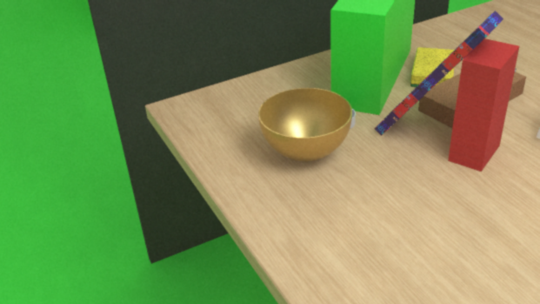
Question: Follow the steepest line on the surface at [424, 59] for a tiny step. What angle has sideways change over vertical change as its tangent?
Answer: 90°

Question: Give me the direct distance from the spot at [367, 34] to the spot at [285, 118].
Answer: 182 mm

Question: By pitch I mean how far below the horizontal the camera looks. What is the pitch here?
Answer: 36°

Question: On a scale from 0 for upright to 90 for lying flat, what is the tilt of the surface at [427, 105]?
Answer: 0°

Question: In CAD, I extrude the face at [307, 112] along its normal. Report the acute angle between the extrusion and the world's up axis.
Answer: 60°

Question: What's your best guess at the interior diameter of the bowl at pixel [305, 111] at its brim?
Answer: 136 mm

